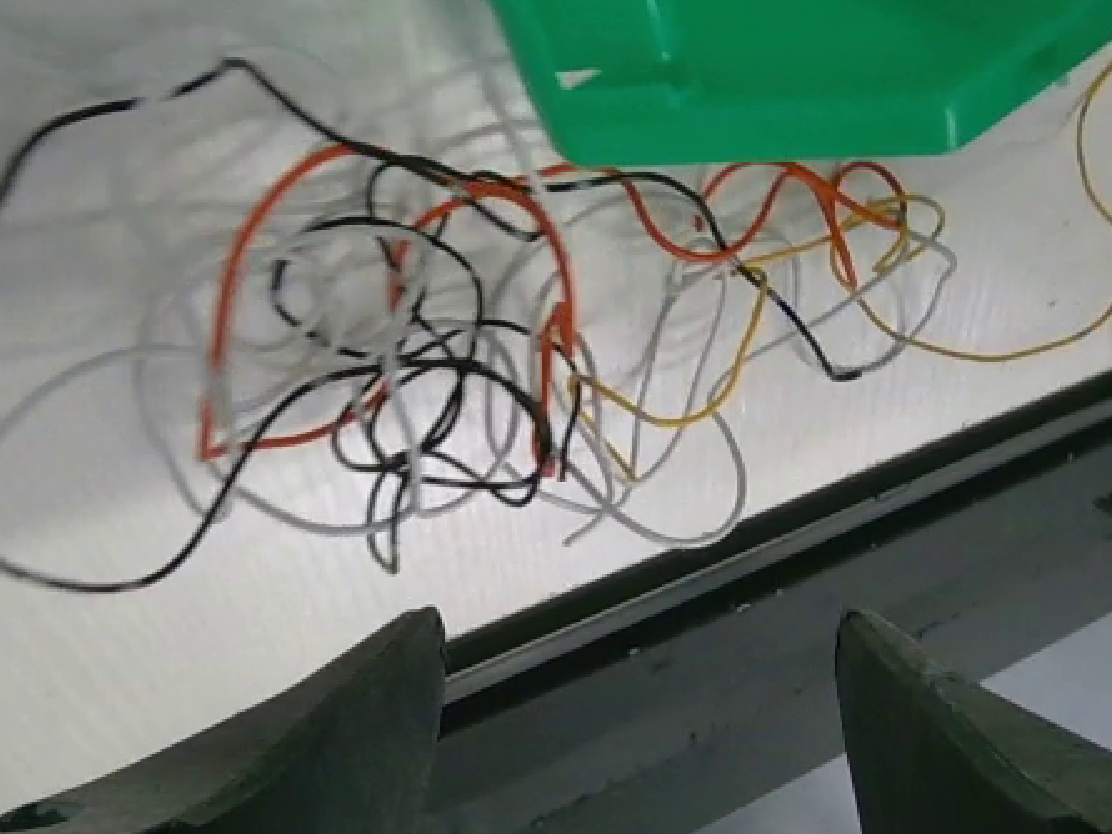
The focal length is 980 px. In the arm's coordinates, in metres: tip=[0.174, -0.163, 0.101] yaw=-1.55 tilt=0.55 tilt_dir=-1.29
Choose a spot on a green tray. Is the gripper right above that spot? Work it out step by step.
Green tray: at (678, 28)
Where the gripper would land: (421, 347)
Offset right in the picture ~ 0.034 m
Offset up in the picture ~ 0.069 m
Picture right, in the arm's axes = (cos(yaw), sin(yaw)) = (cos(-1.55), sin(-1.55)) = (0.021, -1.000)
Picture up, in the arm's axes = (-sin(yaw), cos(yaw)) = (1.000, 0.021)
Move = offset right * picture right + offset up * picture up = 0.034 * (0.021, -1.000) + 0.069 * (1.000, 0.021) = (0.070, -0.033) m
Target = tip + move = (0.174, -0.163) + (0.070, -0.033) = (0.244, -0.196) m
Length of the move = sqrt(0.070**2 + (-0.033)**2) = 0.077 m
Lined up (within 0.02 m)? 0.077 >= 0.02, so no
